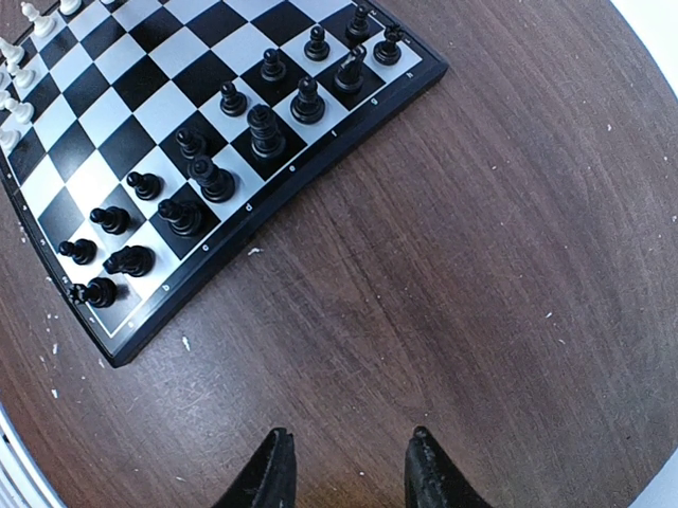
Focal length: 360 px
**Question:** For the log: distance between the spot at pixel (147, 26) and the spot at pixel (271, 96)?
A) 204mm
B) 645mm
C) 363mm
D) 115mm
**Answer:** D) 115mm

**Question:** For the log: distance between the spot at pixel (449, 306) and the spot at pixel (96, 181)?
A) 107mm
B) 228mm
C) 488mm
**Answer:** B) 228mm

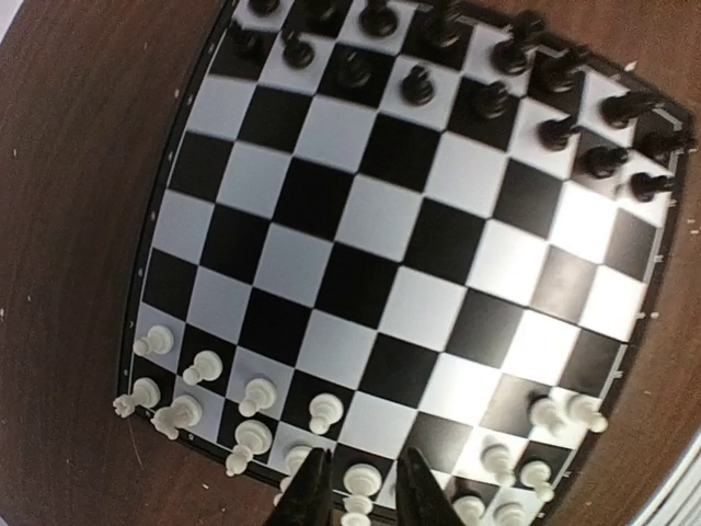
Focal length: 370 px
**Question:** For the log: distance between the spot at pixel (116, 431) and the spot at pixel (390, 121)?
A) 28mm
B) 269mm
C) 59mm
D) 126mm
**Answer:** B) 269mm

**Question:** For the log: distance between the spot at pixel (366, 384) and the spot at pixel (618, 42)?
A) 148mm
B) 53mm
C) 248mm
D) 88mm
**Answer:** C) 248mm

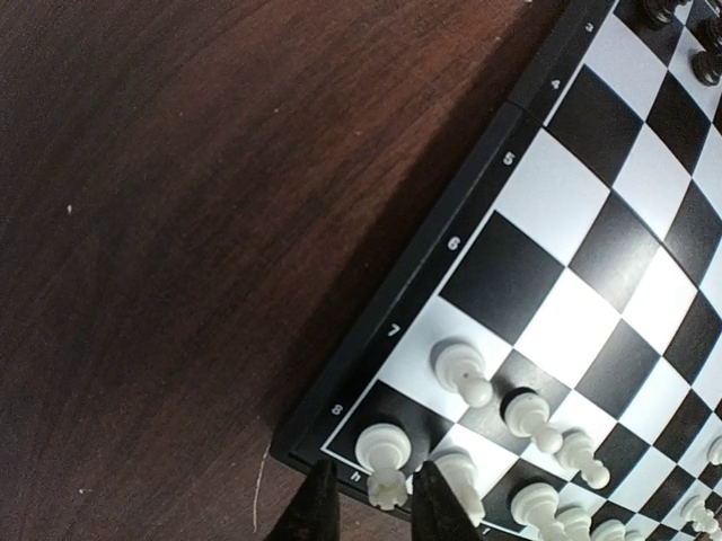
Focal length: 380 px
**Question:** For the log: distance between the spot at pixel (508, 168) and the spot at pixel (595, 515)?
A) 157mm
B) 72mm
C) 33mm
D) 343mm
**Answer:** A) 157mm

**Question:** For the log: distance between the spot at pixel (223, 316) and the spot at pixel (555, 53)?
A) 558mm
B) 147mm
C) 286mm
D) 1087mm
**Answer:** B) 147mm

